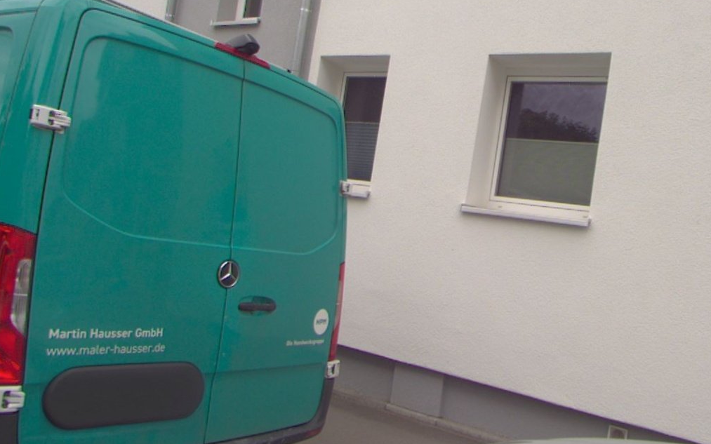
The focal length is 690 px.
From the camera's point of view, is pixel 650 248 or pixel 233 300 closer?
pixel 233 300

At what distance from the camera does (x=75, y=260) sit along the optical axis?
9.39ft

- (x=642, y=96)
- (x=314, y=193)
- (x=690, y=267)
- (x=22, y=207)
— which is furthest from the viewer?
(x=642, y=96)

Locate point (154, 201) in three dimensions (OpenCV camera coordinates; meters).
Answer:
(-0.83, -0.08, 3.08)

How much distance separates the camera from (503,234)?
5493 mm

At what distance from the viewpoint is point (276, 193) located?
3584 mm

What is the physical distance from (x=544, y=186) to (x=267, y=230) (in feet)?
9.70

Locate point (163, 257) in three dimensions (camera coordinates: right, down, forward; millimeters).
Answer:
(-805, 148, 3112)

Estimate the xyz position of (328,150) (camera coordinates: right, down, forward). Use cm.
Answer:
(-14, -38, 394)

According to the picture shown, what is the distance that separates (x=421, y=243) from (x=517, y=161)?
109 centimetres

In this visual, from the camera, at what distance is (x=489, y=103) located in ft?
19.1

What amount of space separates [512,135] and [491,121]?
0.42 m

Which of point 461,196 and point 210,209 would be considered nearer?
point 210,209

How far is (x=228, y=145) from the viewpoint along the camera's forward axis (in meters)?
3.36

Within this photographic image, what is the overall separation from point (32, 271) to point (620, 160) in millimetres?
3880

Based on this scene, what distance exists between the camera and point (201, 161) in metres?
3.25

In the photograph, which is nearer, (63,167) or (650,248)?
(63,167)

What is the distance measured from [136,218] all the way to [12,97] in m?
0.61

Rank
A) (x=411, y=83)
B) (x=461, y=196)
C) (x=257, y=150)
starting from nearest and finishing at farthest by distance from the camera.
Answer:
(x=257, y=150) → (x=461, y=196) → (x=411, y=83)

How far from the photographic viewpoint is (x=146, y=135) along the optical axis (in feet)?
10.1

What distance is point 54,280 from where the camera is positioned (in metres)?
2.81

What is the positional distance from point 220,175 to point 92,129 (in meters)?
0.59

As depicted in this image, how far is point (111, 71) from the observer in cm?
298
